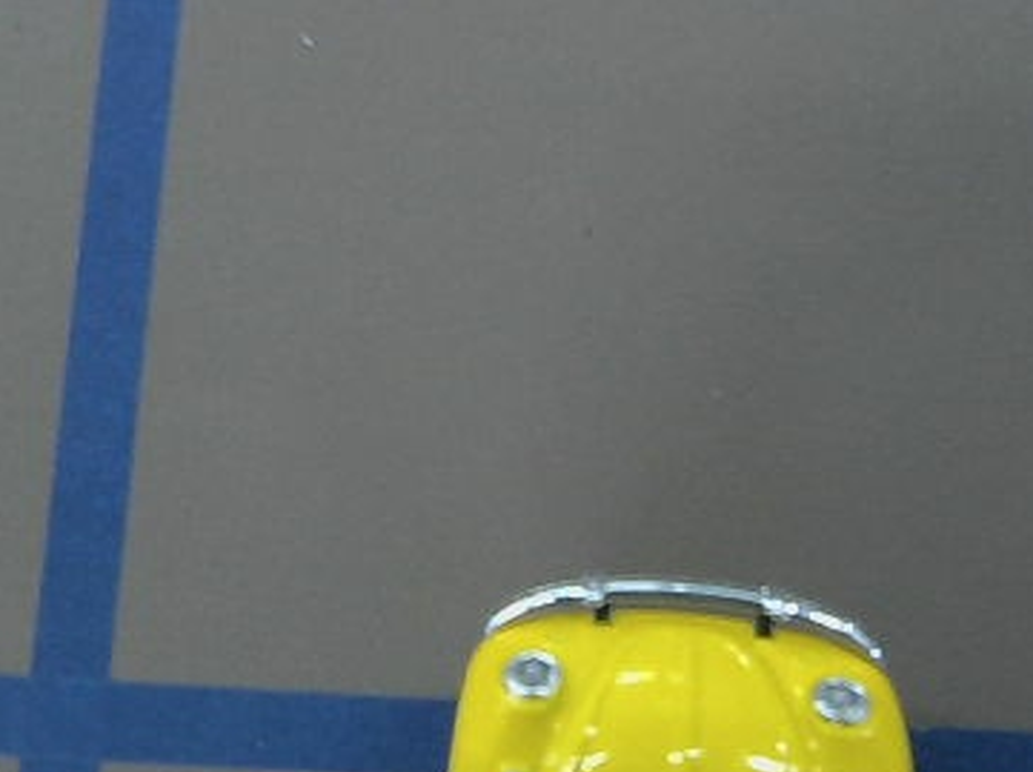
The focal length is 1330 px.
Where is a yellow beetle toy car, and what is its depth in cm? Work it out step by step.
Location: (673, 741)
Edge pixels: (453, 741), (908, 741)
Size in pixels = 908 − 453 = 455 px
Physical size ≈ 4.6 cm
Distance = focal length × physical size / size in pixels = 1330 × 4.6 / 455 = 13.4 cm
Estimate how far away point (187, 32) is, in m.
0.19
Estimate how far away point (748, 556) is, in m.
0.18
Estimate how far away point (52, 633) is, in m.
0.17
